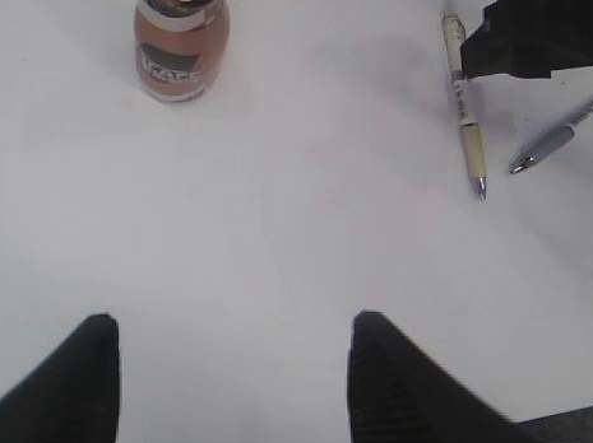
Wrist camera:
> If a marble started at the bottle seen at (181, 15) and rolled straight toward the left edge of the photo, would it cross the photo's centre line?
[A] yes
[B] no
B
> Rotating the image by a half turn, which half holds the bottle seen at (181, 15), right or left?
[A] left
[B] right
B
